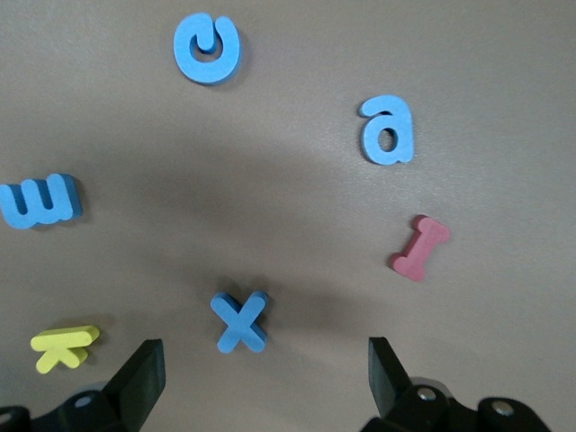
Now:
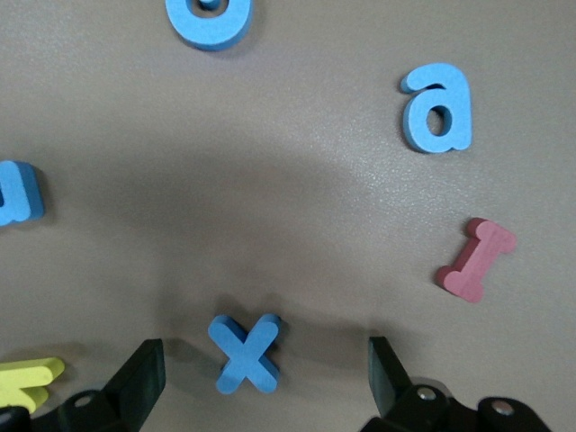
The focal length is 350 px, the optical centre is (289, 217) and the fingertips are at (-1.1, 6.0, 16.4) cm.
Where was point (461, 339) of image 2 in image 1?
[410, 310]
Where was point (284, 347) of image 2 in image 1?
[271, 315]
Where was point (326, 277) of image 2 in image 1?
[303, 261]
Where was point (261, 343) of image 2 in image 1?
[251, 314]
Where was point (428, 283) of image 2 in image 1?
[383, 266]
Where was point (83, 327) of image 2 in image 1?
[113, 301]
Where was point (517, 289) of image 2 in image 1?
[452, 271]
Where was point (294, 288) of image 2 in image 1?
[278, 270]
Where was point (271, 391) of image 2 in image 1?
[260, 350]
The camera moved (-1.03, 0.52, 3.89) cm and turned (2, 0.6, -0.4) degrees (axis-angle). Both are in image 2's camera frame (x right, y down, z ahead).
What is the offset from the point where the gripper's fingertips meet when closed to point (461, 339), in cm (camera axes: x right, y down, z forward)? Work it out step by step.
Same point in image 1: (410, 310)
Lens distortion: small
Corrected for the turn = (410, 310) rotated by (-2, -0.6, 0.4) degrees = (406, 324)
Parallax in x = 406 - 461 = -55 px
Pixels from centre = 406 - 289 = 117 px
Depth = (focal length * move right - pixels from centre * move ahead) / parallax = (350 * (-1.03) - 117 * 3.89) / (-55) = (-360.5 - 455.13) / (-55) = -815.63 / (-55) = 14.8 cm
Right of the camera = (x - centre x) * depth / focal length = (461 - 289) * 14.8 / 350 = 7.3 cm
Down from the camera = (y - centre y) * depth / focal length = (339 - 217) * 14.8 / 350 = 5.2 cm
From the fingertips = (right, down, depth) - fingertips = (7.3, 5.2, 14.8) - (-1.1, 6.0, 16.4) = (8.4, -0.8, -1.6) cm
Is that point where the fingertips would close? no
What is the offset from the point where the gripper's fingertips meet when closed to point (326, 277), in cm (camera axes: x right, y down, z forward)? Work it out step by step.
Same point in image 1: (303, 261)
Lens distortion: small
Corrected for the turn = (303, 261) rotated by (-2, -0.6, 0.4) degrees = (299, 274)
Parallax in x = 299 - 326 = -27 px
Pixels from centre = 299 - 289 = 10 px
Depth = (focal length * move right - pixels from centre * move ahead) / parallax = (350 * (-1.03) - 10 * 3.89) / (-27) = (-360.5 - 38.9) / (-27) = -399.4 / (-27) = 14.8 cm
Right of the camera = (x - centre x) * depth / focal length = (326 - 289) * 14.8 / 350 = 1.6 cm
Down from the camera = (y - centre y) * depth / focal length = (277 - 217) * 14.8 / 350 = 2.5 cm
From the fingertips = (right, down, depth) - fingertips = (1.6, 2.5, 14.8) - (-1.1, 6.0, 16.4) = (2.7, -3.5, -1.6) cm
Is that point where the fingertips would close? no
